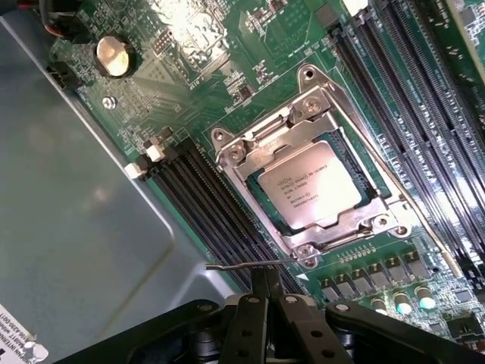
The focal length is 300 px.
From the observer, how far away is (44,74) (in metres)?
0.17

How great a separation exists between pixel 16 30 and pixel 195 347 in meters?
0.19

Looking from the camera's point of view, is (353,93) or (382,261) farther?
(382,261)

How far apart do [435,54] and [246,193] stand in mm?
109

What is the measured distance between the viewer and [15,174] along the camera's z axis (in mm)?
135

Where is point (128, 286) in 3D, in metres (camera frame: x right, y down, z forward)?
(-0.059, 0.053, 0.155)

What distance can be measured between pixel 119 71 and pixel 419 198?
169mm

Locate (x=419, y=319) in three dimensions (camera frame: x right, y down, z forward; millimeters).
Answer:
(108, 82, 180)

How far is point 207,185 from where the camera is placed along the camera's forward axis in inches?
7.07

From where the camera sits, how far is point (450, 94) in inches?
4.82

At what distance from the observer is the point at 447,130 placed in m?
0.13

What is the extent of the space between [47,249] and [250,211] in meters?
0.10

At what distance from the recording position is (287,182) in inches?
6.15

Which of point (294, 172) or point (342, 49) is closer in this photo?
point (342, 49)

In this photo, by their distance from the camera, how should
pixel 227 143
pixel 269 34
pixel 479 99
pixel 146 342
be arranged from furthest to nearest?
pixel 227 143
pixel 269 34
pixel 479 99
pixel 146 342

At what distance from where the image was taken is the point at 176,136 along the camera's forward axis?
0.17 meters

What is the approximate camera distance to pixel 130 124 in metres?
0.18
